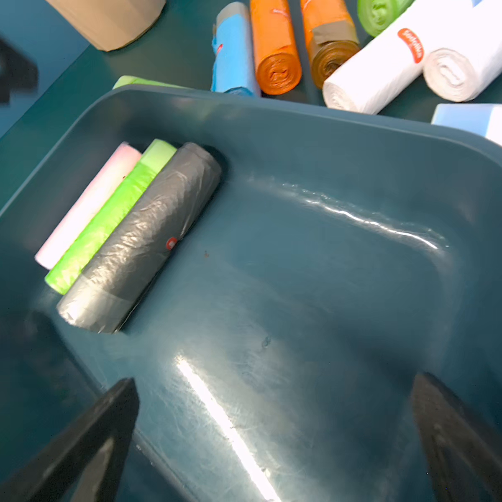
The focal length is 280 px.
how far to the orange roll at pixel (329, 30) from gripper tips in each direction Answer: 5.1 centimeters right, then 13.0 centimeters up, then 23.4 centimeters forward
How far forward is the blue roll at pixel (235, 70), measured from the fingertips along where the gripper points? Answer: about 26.1 centimeters
how much to move the arm left or right and up or down so it lines up with the bright green roll at pixel (160, 152) Answer: 10.3 centimeters left, then 3.8 centimeters up
Project the fingertip-to-bright green roll at pixel (160, 152) vector onto the approach axis: how long is it? Answer: about 20.4 centimeters
